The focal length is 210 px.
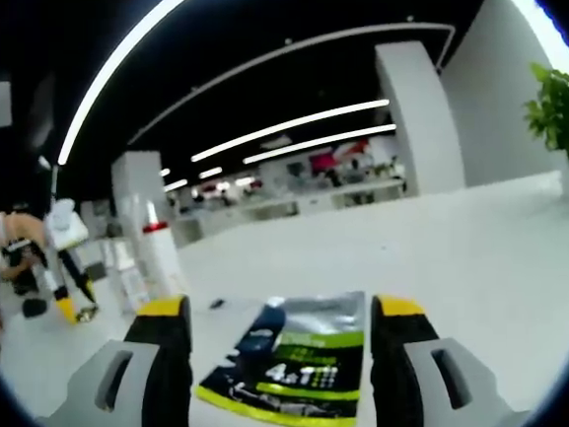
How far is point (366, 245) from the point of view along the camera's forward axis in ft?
1.274

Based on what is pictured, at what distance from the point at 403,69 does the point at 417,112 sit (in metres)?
0.607

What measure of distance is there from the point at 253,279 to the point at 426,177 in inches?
96.89

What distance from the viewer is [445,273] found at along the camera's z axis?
0.198 metres

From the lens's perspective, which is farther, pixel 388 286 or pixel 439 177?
pixel 439 177

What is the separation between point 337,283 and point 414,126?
249.7cm

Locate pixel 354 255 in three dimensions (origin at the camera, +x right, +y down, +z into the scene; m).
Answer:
(0.123, 0.075, 0.349)

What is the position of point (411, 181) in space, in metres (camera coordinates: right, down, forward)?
(1.613, -0.389, 2.289)

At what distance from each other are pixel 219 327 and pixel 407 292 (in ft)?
0.717

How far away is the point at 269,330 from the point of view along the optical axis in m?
0.188

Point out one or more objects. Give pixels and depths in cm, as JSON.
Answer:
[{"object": "dark-and-green packet", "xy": [299, 361], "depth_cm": 13.8}]

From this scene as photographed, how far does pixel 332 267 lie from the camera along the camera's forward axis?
0.324 metres

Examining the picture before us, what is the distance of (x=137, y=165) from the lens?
3304mm

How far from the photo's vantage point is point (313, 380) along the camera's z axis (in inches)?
4.54

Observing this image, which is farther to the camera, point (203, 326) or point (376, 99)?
point (376, 99)

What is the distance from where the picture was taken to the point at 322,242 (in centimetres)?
47.8

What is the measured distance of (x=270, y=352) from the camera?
0.510ft
